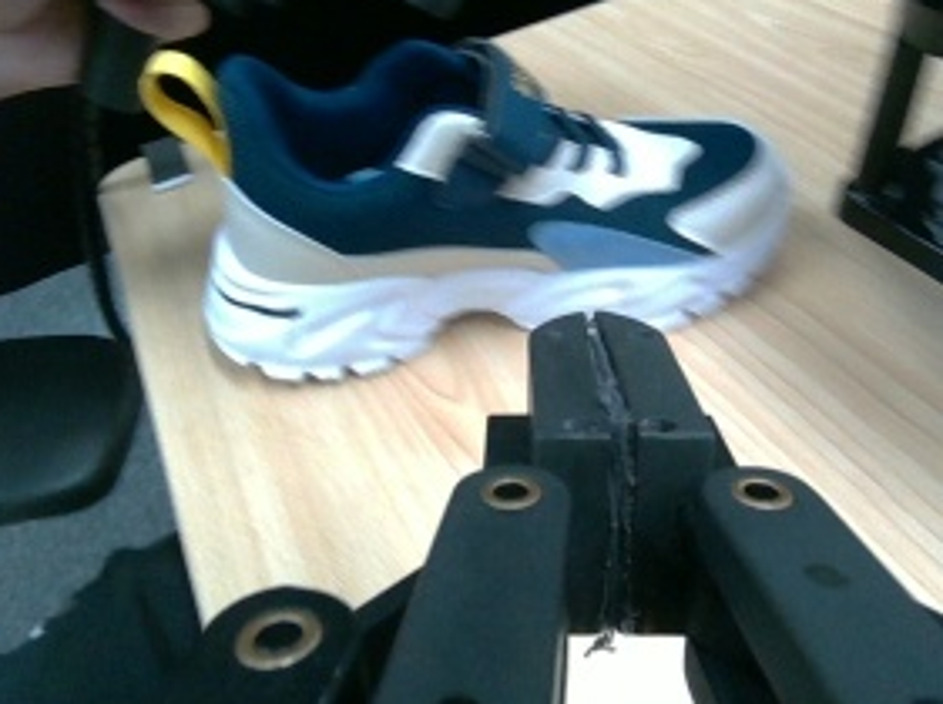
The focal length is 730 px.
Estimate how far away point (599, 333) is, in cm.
10.6
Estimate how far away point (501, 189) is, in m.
0.23
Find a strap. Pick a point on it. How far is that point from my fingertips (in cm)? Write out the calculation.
Where the fingertips would meet: pixel (586, 373), depth ≈ 11.2 cm
Strap: pixel (196, 125), depth ≈ 23.7 cm
Forward = object depth - fingertip depth = 23.7 - 11.2 = 12.5 cm
Right of the fingertips ≈ -11.7 cm
Down from the fingertips ≈ -7.3 cm
Distance = sqrt(forward^2 + right^2 + down^2) = sqrt(12.5^2 + (-11.7)^2 + (-7.3)^2) = 18.6 cm
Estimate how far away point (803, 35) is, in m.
0.43
